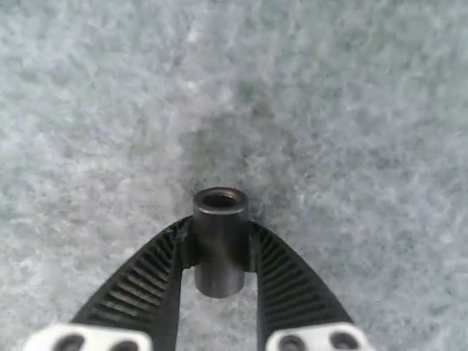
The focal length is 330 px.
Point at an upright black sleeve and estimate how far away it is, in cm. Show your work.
Position in the image: (220, 257)
Endpoints: (220, 187), (225, 297)
Apparent size = sqrt((225 - 220)^2 + (297 - 187)^2) = 110 px
Actual size: about 3.9 cm
Depth = focal length * actual size / apparent size = 330 * 3.9 / 110 = 11.7 cm
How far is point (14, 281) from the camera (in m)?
0.127
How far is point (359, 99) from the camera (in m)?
0.112
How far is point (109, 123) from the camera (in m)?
0.113
